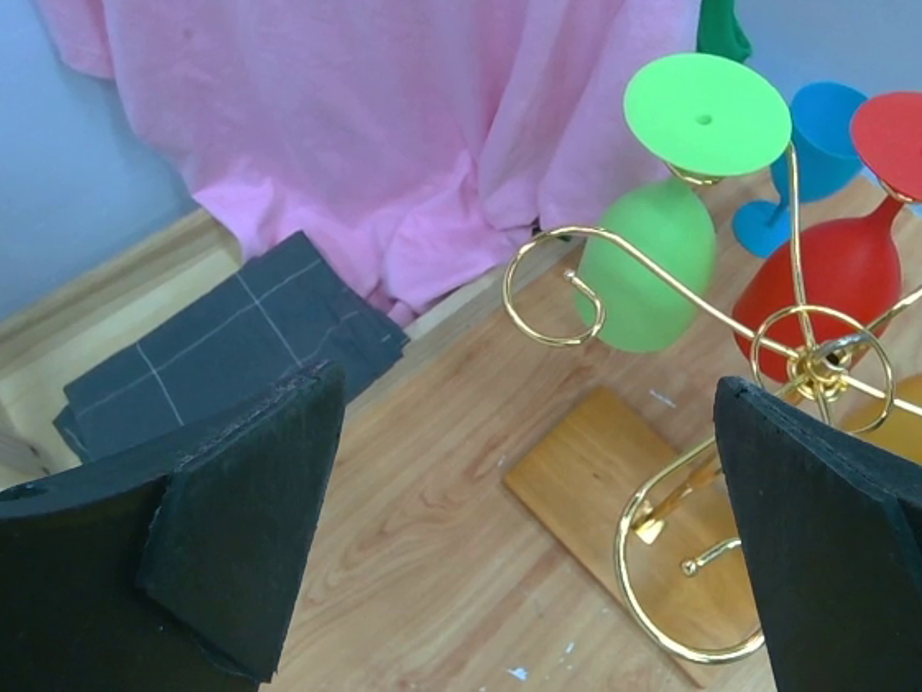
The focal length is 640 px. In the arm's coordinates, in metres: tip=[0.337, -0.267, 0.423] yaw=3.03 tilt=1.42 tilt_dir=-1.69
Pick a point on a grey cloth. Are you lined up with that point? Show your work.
Grey cloth: at (285, 314)
Spot straight below the gripper: (503, 596)
Error right in the picture ≈ -0.197 m
Error up in the picture ≈ 0.208 m
Picture right, in the arm's axes = (cos(yaw), sin(yaw)) = (cos(3.03), sin(3.03)) = (-0.994, 0.111)
Picture up, in the arm's axes = (-sin(yaw), cos(yaw)) = (-0.111, -0.994)
Move = error right × picture right + error up × picture up = -0.197 × (-0.994, 0.111) + 0.208 × (-0.111, -0.994) = (0.173, -0.229) m
New position = tip + move = (0.337, -0.267) + (0.173, -0.229) = (0.510, -0.496) m
Distance to move = √(0.173² + (-0.229)²) = 0.287 m
Lined up (within 0.02 m)? 0.287 ≥ 0.02, so no
